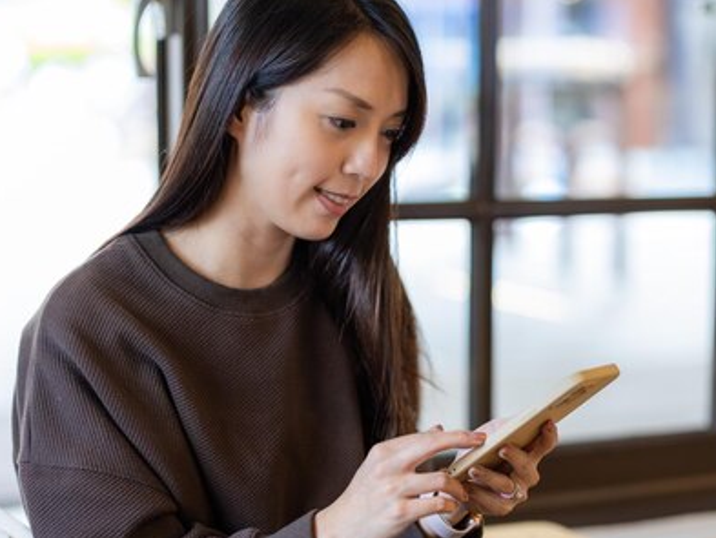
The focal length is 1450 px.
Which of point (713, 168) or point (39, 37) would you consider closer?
point (713, 168)

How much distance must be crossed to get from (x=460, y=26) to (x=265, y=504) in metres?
1.15

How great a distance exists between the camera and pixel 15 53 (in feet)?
16.0

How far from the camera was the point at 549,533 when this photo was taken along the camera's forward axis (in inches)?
79.7

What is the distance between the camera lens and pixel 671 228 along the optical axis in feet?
24.4

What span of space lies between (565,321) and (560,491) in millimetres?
3200

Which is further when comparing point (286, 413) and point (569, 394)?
point (286, 413)

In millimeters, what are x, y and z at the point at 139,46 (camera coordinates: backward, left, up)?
(-1992, 298, 303)

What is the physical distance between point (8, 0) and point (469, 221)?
3112 mm

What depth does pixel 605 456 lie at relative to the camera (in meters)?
2.38

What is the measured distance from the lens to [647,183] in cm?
713

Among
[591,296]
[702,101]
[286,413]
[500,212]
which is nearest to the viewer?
[286,413]

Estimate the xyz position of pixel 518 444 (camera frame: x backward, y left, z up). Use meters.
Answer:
(-1.27, -0.14, -0.15)

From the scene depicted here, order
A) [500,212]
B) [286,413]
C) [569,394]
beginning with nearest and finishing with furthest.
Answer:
[569,394], [286,413], [500,212]

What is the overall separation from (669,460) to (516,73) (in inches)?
172

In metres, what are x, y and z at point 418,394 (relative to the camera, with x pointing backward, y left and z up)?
(-1.57, -0.07, -0.14)

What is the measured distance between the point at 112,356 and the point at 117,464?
4.0 inches

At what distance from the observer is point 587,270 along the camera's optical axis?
6099 mm

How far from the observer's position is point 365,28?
1.32 meters

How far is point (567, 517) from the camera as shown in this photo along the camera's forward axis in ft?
7.68

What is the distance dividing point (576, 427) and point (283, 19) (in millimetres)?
1427

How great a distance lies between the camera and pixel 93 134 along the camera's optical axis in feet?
17.1
